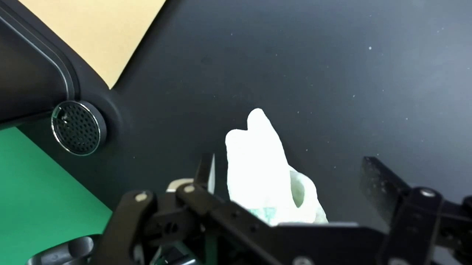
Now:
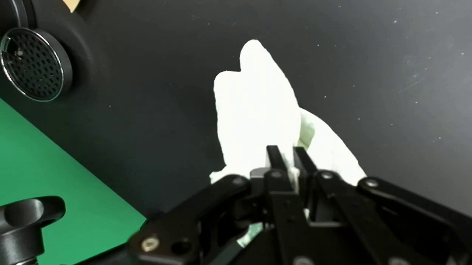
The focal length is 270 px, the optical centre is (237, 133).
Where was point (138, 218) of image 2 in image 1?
hidden
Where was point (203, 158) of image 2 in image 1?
hidden
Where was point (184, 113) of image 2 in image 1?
[195, 163]
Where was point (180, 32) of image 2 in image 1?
[192, 102]
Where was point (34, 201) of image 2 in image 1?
[87, 238]
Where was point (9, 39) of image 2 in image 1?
[60, 108]
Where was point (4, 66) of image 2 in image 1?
[53, 129]
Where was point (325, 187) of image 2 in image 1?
on the gripper
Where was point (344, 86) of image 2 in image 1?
[320, 142]
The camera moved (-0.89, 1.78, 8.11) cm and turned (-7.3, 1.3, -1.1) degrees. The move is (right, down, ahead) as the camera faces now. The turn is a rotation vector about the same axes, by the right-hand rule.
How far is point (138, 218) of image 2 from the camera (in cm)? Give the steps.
In image 1: hidden, so can't triangulate
Estimated depth ≈ 44.8 cm
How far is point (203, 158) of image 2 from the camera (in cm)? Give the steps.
In image 1: hidden, so can't triangulate
Estimated depth ≈ 37.7 cm
